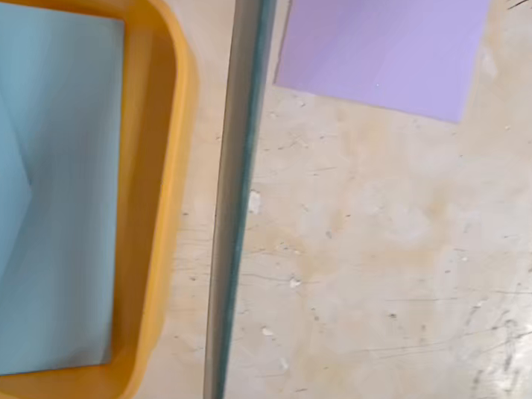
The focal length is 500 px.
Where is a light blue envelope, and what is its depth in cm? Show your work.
Position in the image: (27, 124)
Edge pixels: (22, 372), (32, 8)
Size in the image = sqrt((32 - 22)^2 + (372 - 8)^2) = 364 px
True size: about 21.5 cm
Distance = focal length * true size / size in the image = 500 * 21.5 / 364 = 29.5 cm
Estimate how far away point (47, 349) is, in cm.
32.7
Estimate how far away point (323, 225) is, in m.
0.32
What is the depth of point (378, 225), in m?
0.31
